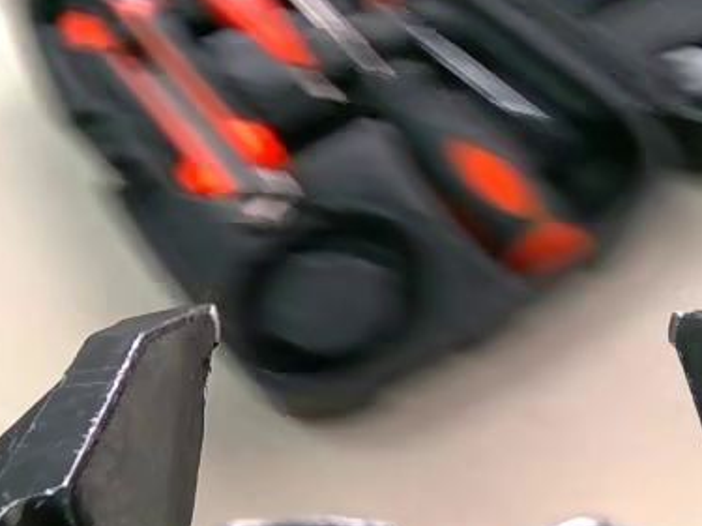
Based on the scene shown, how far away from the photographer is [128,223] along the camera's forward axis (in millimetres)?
224

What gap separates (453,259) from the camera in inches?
7.71

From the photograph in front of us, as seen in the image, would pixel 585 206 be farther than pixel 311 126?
No

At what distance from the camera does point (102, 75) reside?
0.890ft

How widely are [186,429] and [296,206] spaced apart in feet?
0.45

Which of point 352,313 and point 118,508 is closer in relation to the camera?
point 118,508

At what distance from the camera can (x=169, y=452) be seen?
81mm

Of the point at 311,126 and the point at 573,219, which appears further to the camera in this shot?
the point at 311,126

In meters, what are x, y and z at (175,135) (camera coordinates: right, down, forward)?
(-0.056, -0.040, 0.244)

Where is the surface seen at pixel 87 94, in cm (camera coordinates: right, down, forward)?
(-8.8, -5.6, 25.9)

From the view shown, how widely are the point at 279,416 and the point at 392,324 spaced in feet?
0.13

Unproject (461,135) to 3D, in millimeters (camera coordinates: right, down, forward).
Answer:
(33, -38, 222)

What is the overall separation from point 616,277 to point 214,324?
0.14m

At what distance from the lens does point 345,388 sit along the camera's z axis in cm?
17.6

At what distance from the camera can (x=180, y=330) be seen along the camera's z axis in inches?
3.54

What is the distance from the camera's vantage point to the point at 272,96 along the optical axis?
0.816 ft

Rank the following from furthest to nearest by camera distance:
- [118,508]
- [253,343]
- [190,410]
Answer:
[253,343], [190,410], [118,508]

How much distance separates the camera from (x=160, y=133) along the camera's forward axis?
24.7 centimetres

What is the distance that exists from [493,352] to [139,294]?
0.11m

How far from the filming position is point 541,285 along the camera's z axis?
0.635ft

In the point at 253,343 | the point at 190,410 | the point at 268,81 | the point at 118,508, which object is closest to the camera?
the point at 118,508

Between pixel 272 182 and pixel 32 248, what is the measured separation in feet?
0.30

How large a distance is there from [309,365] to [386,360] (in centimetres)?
2.2
